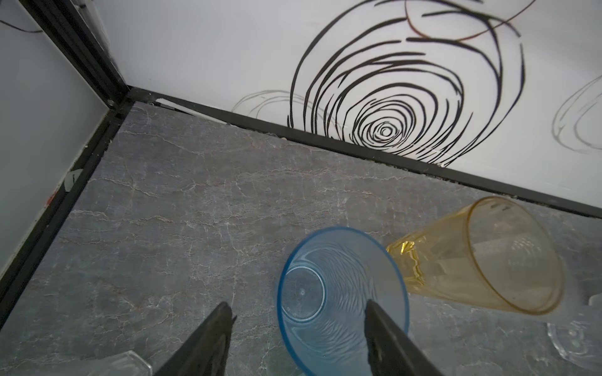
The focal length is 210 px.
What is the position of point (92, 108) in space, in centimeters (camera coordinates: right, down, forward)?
(-31.1, -11.6, 31.6)

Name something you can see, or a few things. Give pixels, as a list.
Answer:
- blue glass (342, 299)

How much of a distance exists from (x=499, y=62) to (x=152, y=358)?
0.479 metres

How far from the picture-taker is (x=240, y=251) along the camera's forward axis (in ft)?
0.844

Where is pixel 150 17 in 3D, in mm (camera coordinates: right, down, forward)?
(-183, -200, 259)

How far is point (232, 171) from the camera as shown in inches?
11.52

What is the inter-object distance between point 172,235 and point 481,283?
11.78 inches

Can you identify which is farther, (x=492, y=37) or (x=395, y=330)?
(x=492, y=37)

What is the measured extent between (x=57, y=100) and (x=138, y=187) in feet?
0.493

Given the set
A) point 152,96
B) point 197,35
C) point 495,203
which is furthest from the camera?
point 152,96

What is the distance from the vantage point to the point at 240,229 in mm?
267

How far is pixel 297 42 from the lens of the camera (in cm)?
25.9

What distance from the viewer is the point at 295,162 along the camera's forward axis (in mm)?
316

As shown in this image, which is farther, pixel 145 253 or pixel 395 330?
pixel 145 253

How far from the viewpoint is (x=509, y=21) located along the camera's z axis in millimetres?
211

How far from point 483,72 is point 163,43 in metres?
0.409

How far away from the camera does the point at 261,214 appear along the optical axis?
278mm

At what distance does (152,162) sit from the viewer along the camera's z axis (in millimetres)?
277
